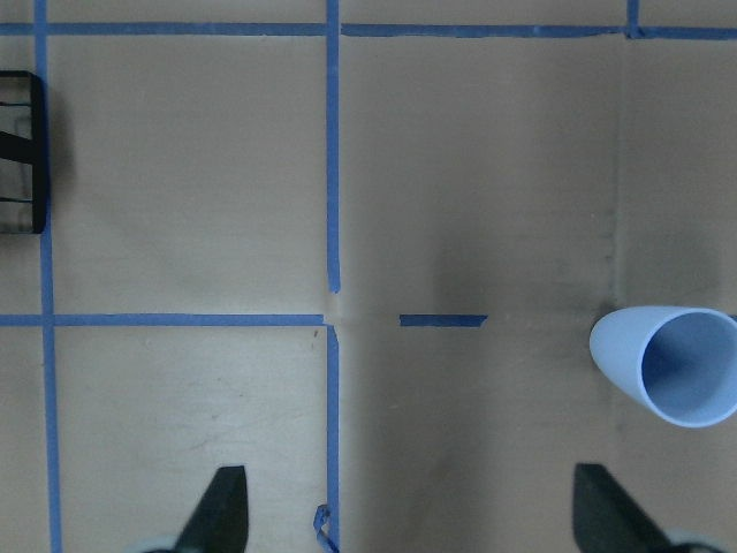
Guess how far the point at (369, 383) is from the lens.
45.2 cm
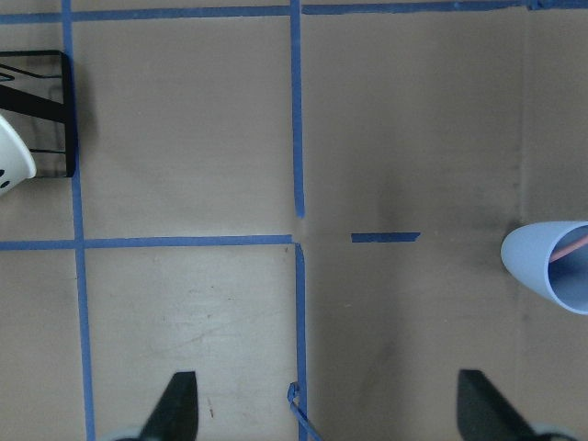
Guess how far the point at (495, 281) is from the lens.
45.9 cm
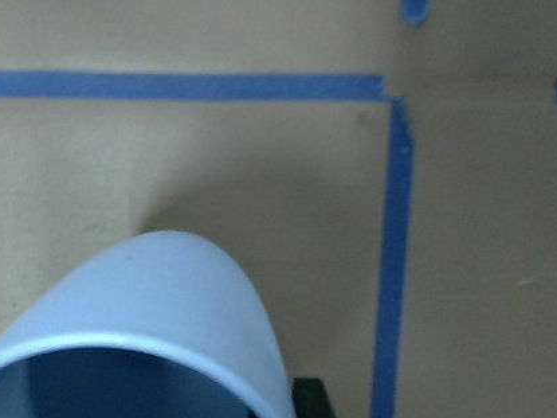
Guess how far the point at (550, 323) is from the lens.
25.4 cm
